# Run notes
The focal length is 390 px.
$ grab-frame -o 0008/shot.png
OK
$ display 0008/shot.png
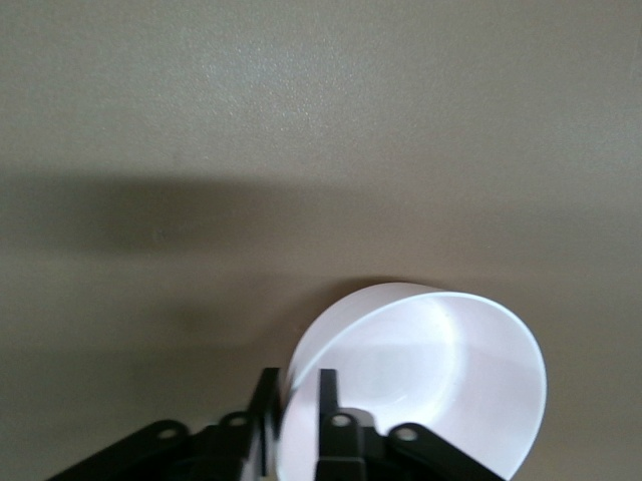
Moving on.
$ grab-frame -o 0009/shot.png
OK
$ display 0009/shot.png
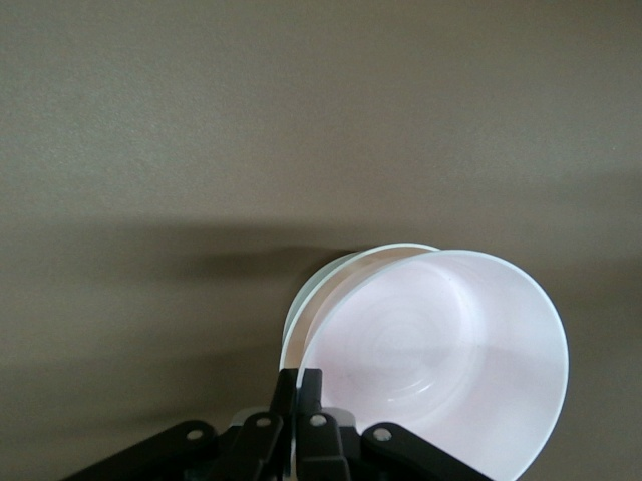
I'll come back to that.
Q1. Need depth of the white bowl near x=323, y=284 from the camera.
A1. Around 0.189 metres

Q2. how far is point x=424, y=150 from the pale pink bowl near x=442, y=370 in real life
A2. Around 0.125 metres

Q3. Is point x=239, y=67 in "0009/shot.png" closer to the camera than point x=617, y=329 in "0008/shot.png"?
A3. Yes

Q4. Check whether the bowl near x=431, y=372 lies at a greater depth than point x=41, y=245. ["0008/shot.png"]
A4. Yes

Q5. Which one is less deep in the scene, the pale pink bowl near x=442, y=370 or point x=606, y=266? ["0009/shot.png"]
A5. The pale pink bowl near x=442, y=370

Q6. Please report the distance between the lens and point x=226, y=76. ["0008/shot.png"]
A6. Around 0.147 metres

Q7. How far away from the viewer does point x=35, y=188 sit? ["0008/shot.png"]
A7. Around 0.142 metres

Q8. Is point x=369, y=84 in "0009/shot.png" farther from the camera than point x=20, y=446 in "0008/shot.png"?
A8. Yes

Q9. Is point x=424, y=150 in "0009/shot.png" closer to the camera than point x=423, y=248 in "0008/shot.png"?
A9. No

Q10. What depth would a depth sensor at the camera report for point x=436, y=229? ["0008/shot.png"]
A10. Around 0.185 metres

